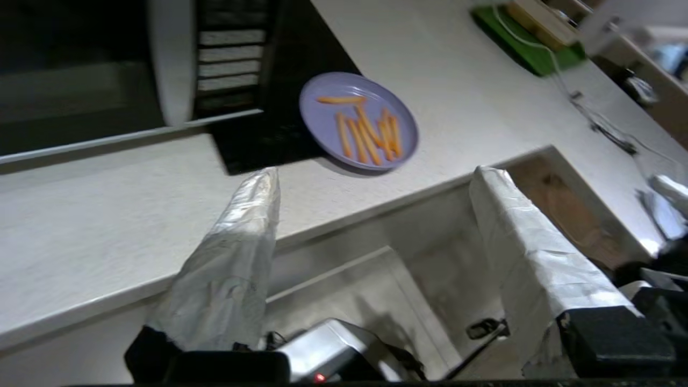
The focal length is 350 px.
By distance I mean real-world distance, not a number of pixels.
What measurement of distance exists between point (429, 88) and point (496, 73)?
0.226m

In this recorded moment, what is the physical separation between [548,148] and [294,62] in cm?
53.0

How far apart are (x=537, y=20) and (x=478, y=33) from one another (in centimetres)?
17.9

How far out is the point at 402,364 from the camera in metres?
0.979

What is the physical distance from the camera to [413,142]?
55.9 cm

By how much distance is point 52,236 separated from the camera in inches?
12.81

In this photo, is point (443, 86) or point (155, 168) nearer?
point (155, 168)

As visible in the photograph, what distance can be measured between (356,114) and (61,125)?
1.223 feet

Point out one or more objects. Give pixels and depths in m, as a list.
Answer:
- plate (322, 118): 0.517 m

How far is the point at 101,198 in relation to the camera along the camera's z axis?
0.360 meters

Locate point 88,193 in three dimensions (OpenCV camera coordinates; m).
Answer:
(-0.265, -0.006, 0.358)

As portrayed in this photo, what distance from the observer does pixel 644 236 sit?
2.113ft

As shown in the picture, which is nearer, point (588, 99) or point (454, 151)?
point (454, 151)

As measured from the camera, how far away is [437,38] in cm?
78.9

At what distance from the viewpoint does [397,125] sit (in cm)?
57.6

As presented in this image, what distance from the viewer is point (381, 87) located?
59.1 cm

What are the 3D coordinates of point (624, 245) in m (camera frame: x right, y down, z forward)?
(0.523, 0.087, 0.649)

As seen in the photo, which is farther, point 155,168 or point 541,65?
point 541,65
